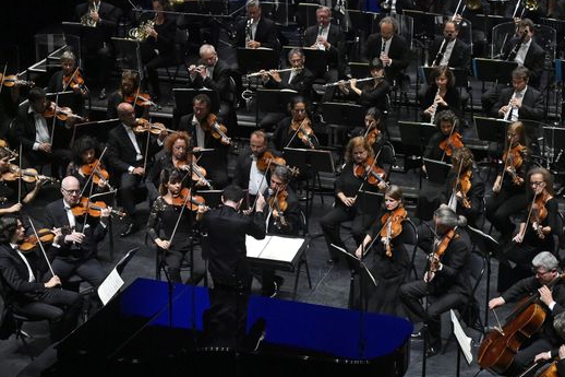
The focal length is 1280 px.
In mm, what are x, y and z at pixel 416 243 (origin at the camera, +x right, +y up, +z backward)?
(1136, -464, -10902)

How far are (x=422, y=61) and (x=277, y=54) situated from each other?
2018 mm

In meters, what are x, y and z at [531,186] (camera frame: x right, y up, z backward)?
(2.16, 0.02, -11.06)

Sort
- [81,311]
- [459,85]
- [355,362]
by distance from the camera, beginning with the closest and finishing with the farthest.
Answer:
[355,362], [81,311], [459,85]

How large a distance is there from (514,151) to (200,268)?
3092 mm

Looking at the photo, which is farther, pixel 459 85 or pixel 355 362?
pixel 459 85

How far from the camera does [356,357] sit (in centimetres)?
884

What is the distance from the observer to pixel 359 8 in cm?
1553

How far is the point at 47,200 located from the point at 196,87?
77.9 inches

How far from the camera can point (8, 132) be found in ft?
44.7

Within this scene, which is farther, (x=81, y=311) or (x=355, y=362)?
(x=81, y=311)

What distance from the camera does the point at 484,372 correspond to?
10.4 meters

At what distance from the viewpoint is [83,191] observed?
12053mm

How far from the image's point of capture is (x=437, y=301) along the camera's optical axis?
10.5m

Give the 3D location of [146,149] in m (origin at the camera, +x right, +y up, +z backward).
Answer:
(-1.38, 0.40, -13.14)

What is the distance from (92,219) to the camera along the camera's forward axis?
11364mm

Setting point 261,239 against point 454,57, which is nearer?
point 261,239

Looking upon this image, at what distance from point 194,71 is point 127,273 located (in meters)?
2.71

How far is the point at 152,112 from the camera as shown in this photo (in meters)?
14.9

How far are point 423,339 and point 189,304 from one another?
203 centimetres

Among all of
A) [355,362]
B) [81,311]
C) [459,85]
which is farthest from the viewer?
[459,85]

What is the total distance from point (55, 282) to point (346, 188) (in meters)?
3.10

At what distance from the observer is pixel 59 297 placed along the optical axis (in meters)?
10.5
